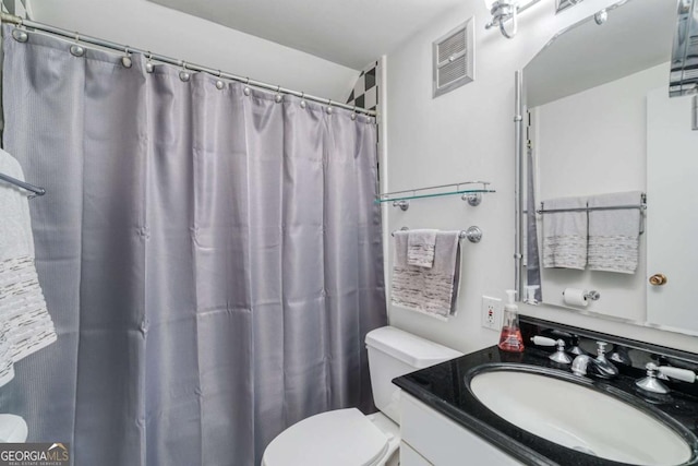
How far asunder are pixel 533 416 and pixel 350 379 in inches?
38.7

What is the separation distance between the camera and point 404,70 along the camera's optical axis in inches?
62.7

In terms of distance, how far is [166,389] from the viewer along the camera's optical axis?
1.21 meters

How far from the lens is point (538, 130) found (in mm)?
1051

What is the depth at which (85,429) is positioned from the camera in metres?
1.10

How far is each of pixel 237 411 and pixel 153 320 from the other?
55cm

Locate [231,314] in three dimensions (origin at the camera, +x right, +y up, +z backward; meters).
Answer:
(-0.52, -0.36, -1.33)

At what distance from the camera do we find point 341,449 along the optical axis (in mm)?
1109

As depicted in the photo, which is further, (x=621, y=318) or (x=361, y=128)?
(x=361, y=128)

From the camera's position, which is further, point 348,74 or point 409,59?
point 348,74

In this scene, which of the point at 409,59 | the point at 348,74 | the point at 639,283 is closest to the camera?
the point at 639,283

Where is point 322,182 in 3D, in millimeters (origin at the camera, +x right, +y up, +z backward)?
(-140, 264, -1585)

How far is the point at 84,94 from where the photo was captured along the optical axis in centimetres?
111

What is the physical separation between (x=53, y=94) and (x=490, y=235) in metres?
1.67

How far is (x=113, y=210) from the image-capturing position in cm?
115

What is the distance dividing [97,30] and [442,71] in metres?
1.53

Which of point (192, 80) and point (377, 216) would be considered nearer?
point (192, 80)

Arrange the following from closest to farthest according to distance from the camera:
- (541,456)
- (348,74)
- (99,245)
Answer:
1. (541,456)
2. (99,245)
3. (348,74)

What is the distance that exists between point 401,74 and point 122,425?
198cm

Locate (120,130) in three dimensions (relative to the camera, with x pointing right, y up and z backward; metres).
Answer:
(-0.88, 0.39, -1.16)

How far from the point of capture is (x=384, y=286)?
174 centimetres

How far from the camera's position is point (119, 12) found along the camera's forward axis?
130 centimetres

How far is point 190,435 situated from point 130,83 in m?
1.43
